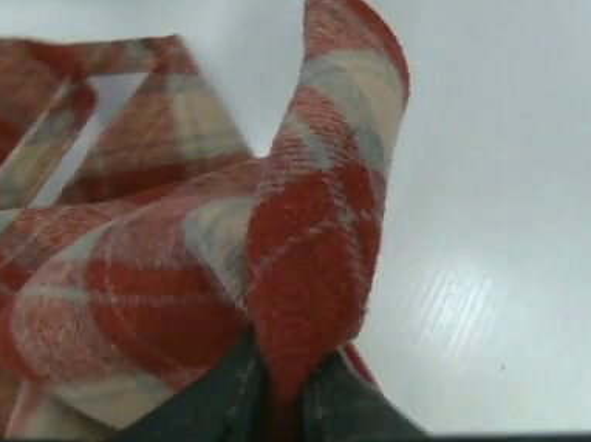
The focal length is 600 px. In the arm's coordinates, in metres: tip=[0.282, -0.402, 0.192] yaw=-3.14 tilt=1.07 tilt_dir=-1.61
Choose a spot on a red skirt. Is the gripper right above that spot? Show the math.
Red skirt: pixel (140, 289)
Spot straight below the gripper: (293, 317)
Gap right in the image ≈ -0.046 m
Gap up in the image ≈ 0.011 m
Image right, in the arm's axes = (cos(yaw), sin(yaw)) = (cos(-3.14), sin(-3.14)) = (-1.000, -0.002)
Image up, in the arm's axes = (-sin(yaw), cos(yaw)) = (0.002, -1.000)
Move = gap right × image right + gap up × image up = -0.046 × (-1.000, -0.002) + 0.011 × (0.002, -1.000) = (0.046, -0.011) m
Target = tip + move = (0.282, -0.402) + (0.046, -0.011) = (0.328, -0.413) m
Length of the move = √(0.046² + (-0.011)²) = 0.047 m
Lined up (within 0.02 m)? 0.047 ≥ 0.02, so no
